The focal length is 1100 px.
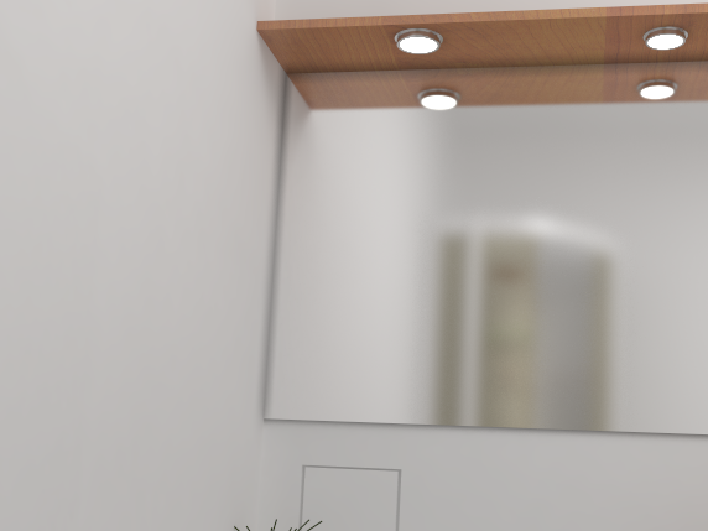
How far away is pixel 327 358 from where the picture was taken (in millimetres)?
2652

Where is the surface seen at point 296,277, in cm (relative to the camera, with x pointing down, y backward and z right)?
(3, -271, -14)

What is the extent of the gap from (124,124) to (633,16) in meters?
1.18

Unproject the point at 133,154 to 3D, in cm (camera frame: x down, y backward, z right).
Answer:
(-19, -190, -38)

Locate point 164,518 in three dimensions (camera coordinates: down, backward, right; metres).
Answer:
(0.47, -2.03, -0.35)

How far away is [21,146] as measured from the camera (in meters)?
1.53

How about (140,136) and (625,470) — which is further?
(625,470)

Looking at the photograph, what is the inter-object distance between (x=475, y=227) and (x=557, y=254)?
0.21 metres

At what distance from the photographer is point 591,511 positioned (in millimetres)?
2455

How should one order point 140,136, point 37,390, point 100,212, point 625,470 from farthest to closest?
point 625,470 > point 140,136 > point 100,212 > point 37,390

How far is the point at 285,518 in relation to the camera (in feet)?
8.52

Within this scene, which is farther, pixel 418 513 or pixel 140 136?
pixel 418 513

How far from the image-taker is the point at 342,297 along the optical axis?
8.79ft

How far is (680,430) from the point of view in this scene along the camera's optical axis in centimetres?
245

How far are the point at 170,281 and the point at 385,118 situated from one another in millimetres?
905

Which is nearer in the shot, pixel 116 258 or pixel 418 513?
pixel 116 258

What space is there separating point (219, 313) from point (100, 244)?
23.4 inches

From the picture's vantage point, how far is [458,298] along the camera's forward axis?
8.59 feet

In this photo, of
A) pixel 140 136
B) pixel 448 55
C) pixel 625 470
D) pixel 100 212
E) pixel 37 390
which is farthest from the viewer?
pixel 448 55

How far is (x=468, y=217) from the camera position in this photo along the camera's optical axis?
2.66 meters

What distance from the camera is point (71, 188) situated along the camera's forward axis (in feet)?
5.49

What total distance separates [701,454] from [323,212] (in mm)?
1062

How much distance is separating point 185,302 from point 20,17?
29.4 inches
